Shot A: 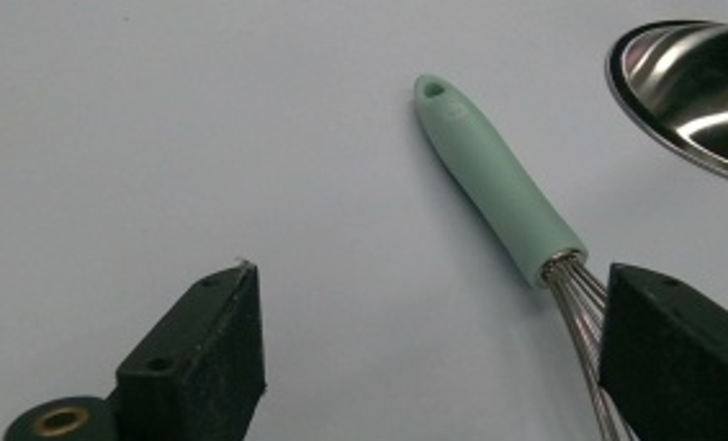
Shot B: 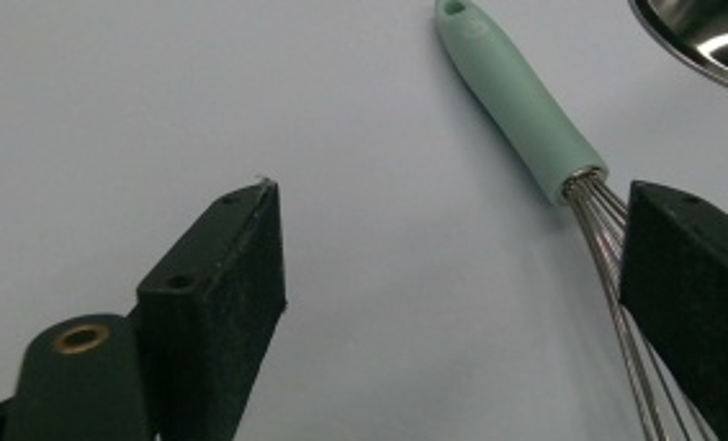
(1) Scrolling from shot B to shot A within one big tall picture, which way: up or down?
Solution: Up
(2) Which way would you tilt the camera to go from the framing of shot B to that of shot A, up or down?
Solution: Up
